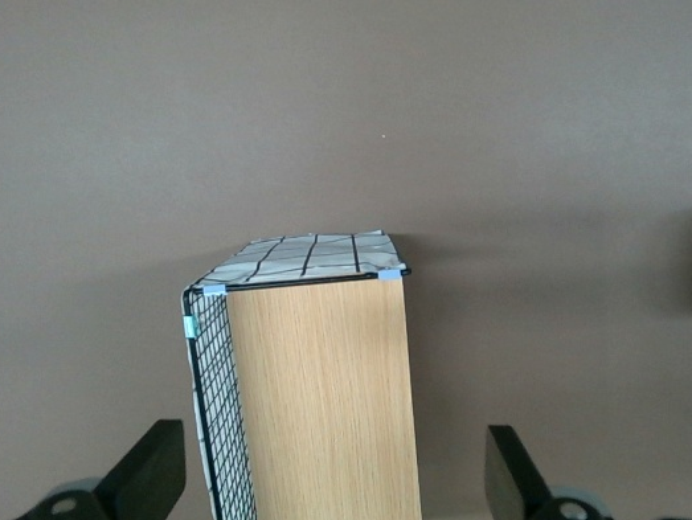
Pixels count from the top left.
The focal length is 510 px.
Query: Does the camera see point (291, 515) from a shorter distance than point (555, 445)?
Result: yes
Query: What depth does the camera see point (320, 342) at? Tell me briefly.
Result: About 40.1 cm.
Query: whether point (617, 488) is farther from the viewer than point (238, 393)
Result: yes
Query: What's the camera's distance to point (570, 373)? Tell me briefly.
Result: Approximately 59.5 cm.
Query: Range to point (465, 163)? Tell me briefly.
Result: Around 56.3 cm.
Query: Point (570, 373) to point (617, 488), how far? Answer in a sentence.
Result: I'd say 16.4 cm.
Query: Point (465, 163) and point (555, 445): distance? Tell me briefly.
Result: Approximately 35.6 cm.
